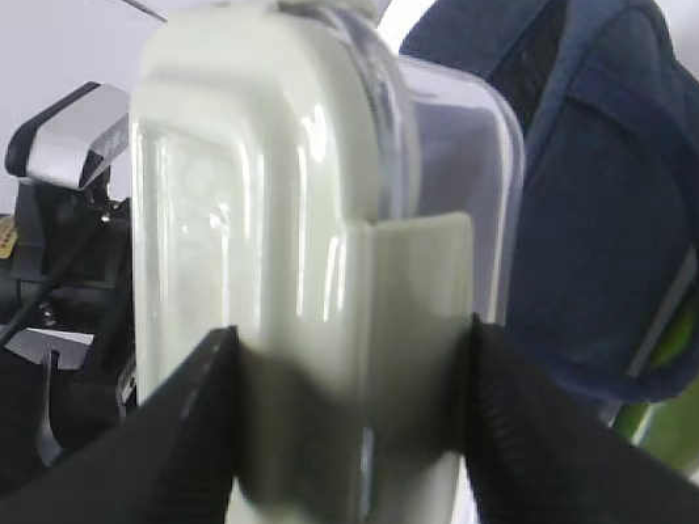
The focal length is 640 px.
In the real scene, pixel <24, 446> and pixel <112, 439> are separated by sixty-six inches, point to point.
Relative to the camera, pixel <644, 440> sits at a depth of thirteen inches.
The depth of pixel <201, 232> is five inches.
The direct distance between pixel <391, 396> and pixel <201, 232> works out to two inches.
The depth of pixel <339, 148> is three inches.
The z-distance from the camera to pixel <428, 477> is four inches.
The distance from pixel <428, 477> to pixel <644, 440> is eleven inches.
